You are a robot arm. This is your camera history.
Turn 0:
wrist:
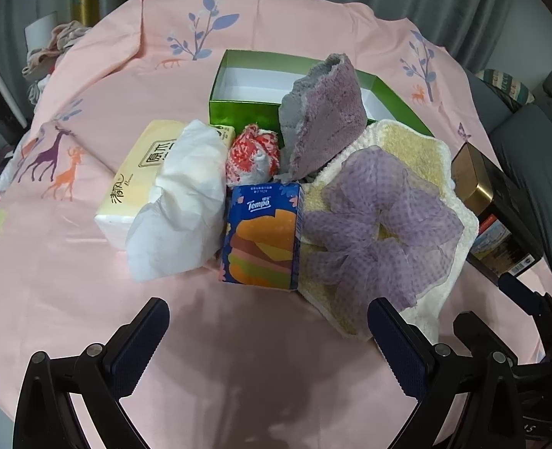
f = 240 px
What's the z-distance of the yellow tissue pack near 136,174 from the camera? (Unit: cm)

14.5

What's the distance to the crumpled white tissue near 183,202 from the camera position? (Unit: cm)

13.7

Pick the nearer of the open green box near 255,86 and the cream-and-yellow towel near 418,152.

cream-and-yellow towel

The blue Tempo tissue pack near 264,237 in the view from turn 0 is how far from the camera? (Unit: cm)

15.1

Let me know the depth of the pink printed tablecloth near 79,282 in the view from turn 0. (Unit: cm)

13.9

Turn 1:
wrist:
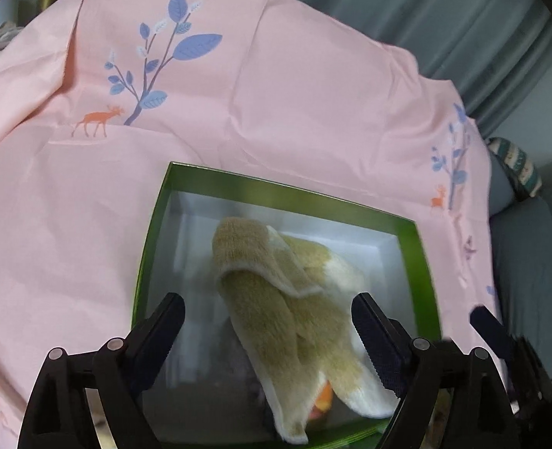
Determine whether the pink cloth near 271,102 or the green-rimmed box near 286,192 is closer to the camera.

green-rimmed box

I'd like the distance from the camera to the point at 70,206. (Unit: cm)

16.5

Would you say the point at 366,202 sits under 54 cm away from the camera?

Yes.

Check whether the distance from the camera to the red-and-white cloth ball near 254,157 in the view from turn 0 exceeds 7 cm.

Yes.

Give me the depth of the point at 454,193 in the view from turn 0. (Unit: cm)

14.4

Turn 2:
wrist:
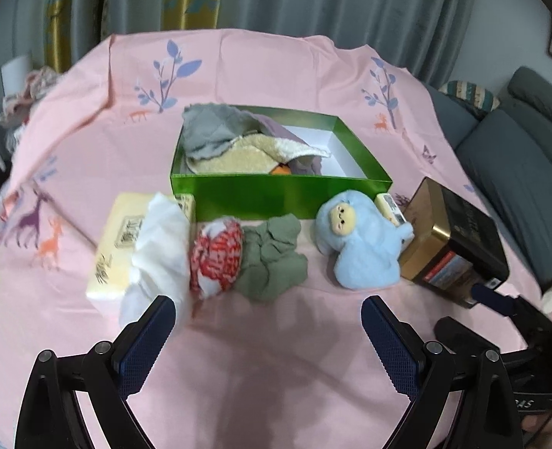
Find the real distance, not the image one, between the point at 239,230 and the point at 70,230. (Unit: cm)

20.7

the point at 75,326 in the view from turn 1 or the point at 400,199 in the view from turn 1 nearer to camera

point at 75,326 in the view from turn 1

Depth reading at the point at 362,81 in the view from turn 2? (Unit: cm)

53.5

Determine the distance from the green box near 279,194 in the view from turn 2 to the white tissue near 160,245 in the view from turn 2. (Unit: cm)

13.7

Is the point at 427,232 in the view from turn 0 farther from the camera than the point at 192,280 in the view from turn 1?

No.

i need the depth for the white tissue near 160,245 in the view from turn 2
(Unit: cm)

17.7

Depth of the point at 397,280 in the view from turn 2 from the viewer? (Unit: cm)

21.1

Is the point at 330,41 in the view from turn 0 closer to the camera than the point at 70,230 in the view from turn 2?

No.

